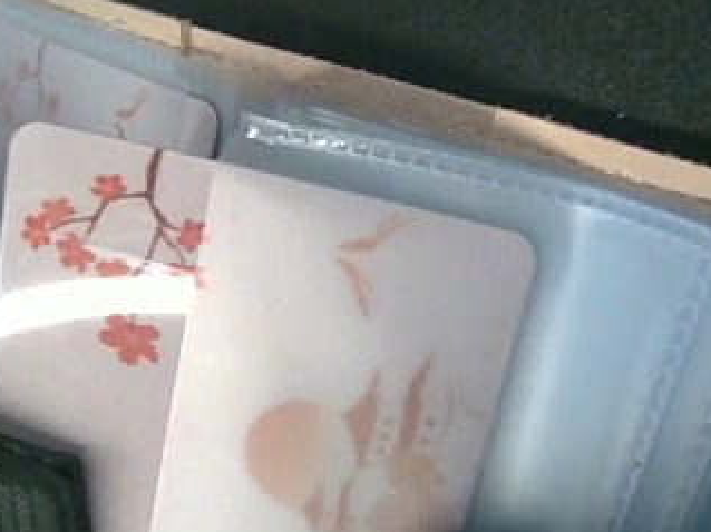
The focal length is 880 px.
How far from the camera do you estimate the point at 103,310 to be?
0.10 m

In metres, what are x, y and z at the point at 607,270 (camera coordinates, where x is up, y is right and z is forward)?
(0.000, 0.024, 0.082)

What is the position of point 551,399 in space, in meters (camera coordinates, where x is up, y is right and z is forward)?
(-0.013, 0.019, 0.085)

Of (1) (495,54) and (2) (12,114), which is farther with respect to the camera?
(2) (12,114)

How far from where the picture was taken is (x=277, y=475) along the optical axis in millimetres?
93

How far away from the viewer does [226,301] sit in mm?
93

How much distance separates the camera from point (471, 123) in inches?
3.75

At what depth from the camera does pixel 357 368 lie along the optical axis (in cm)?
9.0

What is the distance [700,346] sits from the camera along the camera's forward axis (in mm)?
78

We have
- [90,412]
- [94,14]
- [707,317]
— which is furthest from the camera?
[94,14]

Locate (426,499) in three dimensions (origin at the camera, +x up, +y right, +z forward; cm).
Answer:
(-2.4, 0.7, 8.9)

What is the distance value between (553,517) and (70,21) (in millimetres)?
95

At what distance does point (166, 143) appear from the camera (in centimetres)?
11.5

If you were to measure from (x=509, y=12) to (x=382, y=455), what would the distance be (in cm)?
5.2

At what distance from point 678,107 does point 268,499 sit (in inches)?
2.35

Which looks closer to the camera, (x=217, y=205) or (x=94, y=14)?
(x=217, y=205)

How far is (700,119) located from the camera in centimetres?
8.7

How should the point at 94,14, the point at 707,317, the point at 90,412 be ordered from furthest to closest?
1. the point at 94,14
2. the point at 90,412
3. the point at 707,317

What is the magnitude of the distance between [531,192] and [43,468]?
0.197 feet

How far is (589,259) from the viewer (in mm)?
83

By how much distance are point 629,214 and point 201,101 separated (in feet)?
0.18
